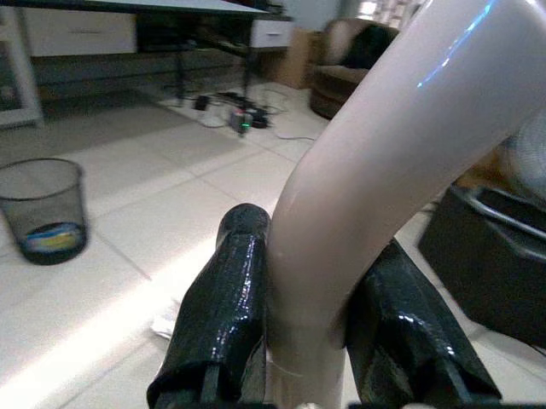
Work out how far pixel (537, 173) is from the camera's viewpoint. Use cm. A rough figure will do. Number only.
93

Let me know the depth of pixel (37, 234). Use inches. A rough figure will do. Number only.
36

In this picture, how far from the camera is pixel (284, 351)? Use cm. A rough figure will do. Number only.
8

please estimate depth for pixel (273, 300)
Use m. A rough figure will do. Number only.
0.07

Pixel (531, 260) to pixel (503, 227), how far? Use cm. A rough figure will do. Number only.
11

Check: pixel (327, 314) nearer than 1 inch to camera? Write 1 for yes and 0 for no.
0

